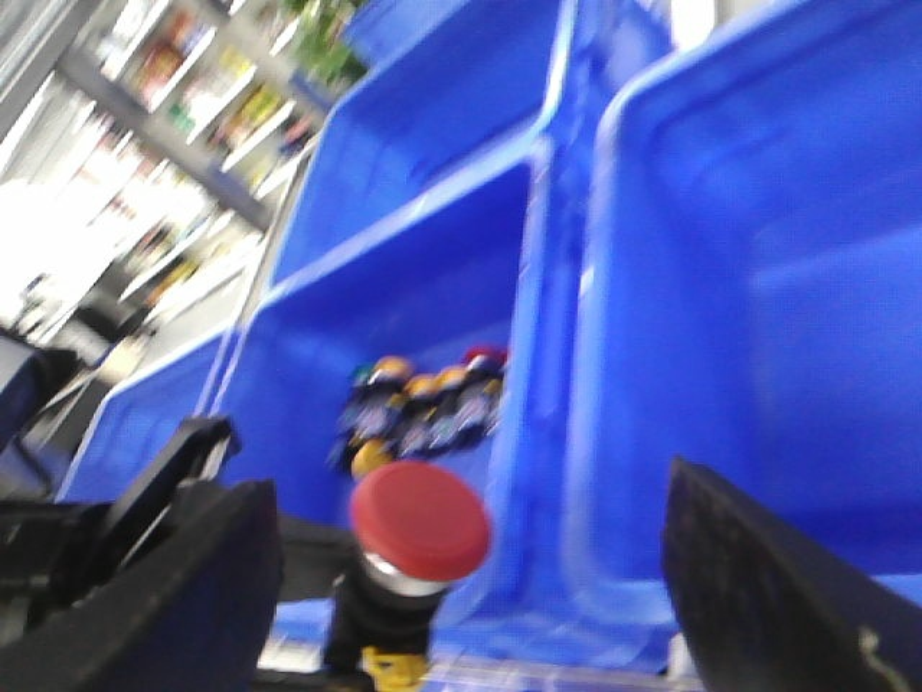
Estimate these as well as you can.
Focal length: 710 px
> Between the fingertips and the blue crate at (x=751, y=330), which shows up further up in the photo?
The blue crate at (x=751, y=330)
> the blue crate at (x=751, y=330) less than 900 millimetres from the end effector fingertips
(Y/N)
Y
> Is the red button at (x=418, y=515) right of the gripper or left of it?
Left
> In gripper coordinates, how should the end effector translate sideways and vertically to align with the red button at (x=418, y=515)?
1 centimetre to the left / 4 centimetres down
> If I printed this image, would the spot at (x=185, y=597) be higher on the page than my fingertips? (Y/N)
N
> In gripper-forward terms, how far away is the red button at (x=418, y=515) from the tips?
6 centimetres
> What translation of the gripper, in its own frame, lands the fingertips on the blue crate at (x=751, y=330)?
19 centimetres right / 10 centimetres down / 35 centimetres forward
